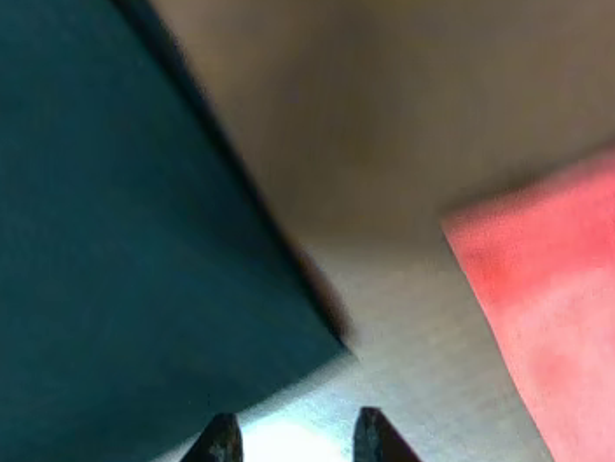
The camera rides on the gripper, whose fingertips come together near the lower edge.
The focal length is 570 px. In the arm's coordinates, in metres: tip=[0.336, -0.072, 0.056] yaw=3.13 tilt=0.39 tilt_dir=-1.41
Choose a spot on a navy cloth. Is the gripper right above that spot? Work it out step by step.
Navy cloth: pixel (25, 294)
Going straight down, the gripper lands at: (311, 355)
Error right in the image ≈ -0.088 m
Error up in the image ≈ 0.017 m
Image right, in the arm's axes = (cos(yaw), sin(yaw)) = (cos(3.13), sin(3.13)) = (-1.000, 0.012)
Image up, in the arm's axes = (-sin(yaw), cos(yaw)) = (-0.012, -1.000)
Move = error right × image right + error up × image up = -0.088 × (-1.000, 0.012) + 0.017 × (-0.012, -1.000) = (0.088, -0.018) m
Target = tip + move = (0.336, -0.072) + (0.088, -0.018) = (0.424, -0.090) m
Distance to move = √(0.088² + (-0.018)²) = 0.090 m
Lined up (within 0.02 m)? 0.090 ≥ 0.02, so no
